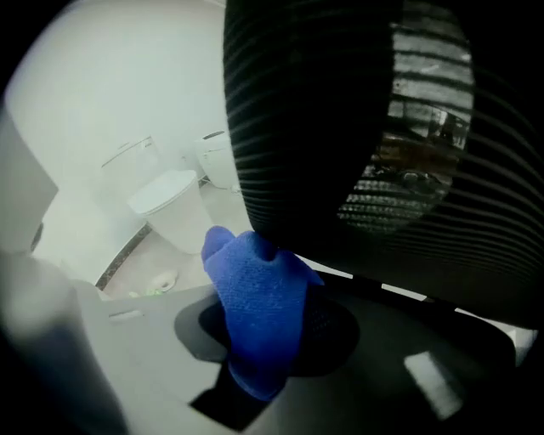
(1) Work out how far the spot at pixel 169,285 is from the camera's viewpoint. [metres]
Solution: about 0.576m
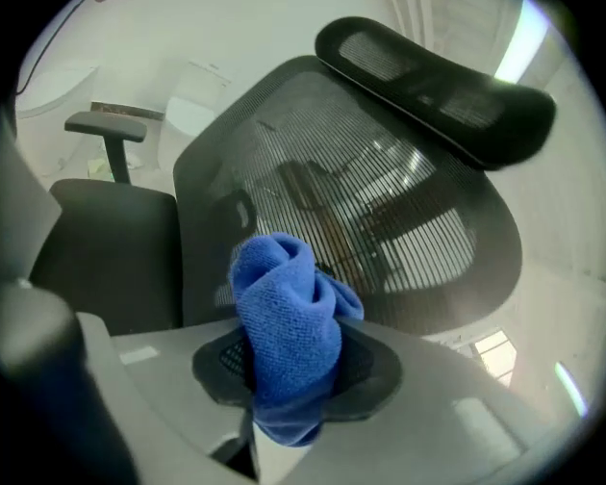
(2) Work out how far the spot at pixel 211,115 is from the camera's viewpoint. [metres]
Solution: about 0.770m
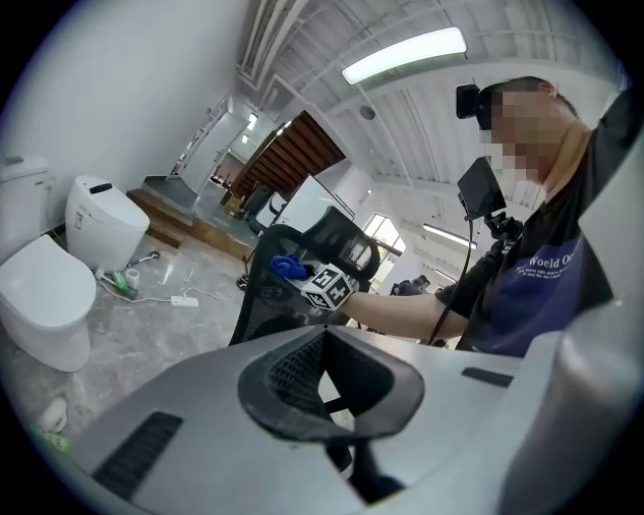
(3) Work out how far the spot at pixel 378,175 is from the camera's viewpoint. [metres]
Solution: about 2.907m
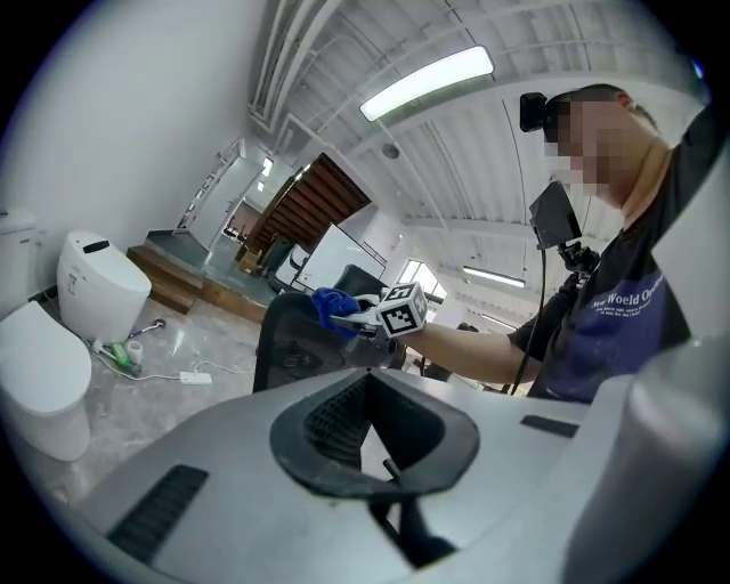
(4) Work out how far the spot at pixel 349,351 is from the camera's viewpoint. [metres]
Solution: about 0.518m
